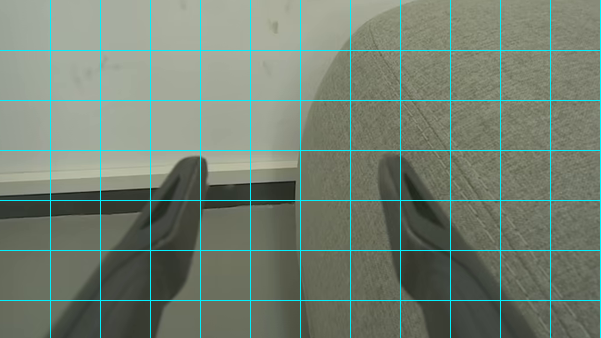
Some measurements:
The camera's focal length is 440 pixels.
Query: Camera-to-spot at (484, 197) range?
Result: 153 mm
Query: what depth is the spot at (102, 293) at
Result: 74 mm
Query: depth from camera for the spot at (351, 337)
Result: 210 mm
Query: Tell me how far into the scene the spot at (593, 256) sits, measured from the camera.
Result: 123 mm
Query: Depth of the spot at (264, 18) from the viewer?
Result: 411 mm
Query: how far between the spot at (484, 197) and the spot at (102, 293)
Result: 128 mm
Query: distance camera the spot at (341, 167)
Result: 246 mm
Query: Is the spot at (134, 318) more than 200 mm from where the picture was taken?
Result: no
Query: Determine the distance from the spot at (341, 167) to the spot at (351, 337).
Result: 91 mm
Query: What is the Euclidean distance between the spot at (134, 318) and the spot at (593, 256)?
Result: 124 mm
